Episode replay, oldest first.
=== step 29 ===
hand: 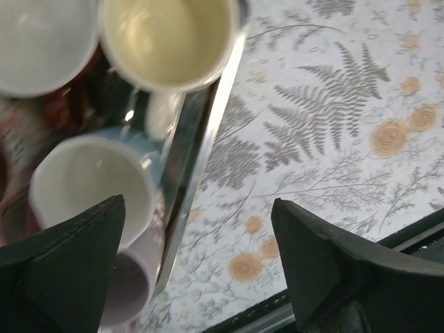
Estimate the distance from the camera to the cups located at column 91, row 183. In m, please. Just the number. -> 0.203
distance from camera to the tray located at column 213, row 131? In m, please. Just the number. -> 0.306
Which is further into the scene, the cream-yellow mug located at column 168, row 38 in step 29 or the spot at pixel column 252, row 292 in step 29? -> spot at pixel column 252, row 292 in step 29
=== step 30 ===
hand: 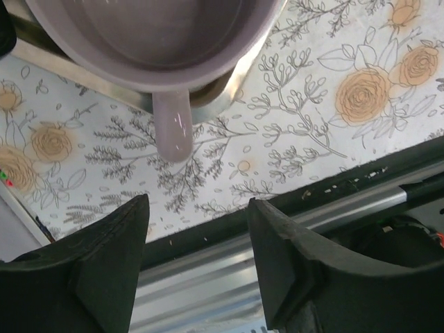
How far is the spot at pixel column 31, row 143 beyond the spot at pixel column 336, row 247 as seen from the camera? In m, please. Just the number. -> 0.109
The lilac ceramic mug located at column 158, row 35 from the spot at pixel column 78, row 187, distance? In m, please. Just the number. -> 0.123
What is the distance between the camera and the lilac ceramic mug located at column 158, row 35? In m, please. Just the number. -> 0.179
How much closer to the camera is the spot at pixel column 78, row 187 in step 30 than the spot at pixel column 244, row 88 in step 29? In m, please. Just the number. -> 0.085
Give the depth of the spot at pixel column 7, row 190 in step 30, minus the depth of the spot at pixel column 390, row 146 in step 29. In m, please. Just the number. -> -0.092
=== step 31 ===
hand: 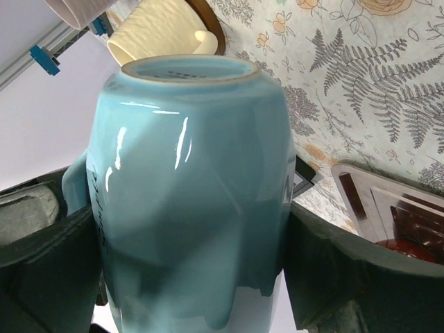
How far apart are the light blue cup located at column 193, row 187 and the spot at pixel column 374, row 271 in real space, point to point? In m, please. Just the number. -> 0.049
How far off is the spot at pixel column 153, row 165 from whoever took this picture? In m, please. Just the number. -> 0.081
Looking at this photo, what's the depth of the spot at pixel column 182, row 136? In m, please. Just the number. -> 0.078
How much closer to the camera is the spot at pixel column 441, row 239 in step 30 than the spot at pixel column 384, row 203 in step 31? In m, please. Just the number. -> 0.084
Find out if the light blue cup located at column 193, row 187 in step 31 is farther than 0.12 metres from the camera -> No.
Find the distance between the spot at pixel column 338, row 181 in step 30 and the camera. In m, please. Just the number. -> 0.253
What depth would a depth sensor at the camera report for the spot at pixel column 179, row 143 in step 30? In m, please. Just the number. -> 0.134
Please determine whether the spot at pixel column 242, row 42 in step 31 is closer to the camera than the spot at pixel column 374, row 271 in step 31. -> No.
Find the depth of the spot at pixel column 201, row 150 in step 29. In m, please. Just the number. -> 0.309
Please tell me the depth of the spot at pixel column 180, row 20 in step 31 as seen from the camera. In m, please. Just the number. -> 0.308
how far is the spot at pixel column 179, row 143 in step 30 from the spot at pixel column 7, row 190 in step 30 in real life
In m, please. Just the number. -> 0.204
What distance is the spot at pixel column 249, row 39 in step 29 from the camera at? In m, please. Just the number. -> 0.289
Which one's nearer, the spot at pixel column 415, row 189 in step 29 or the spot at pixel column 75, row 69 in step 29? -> spot at pixel column 75, row 69 in step 29
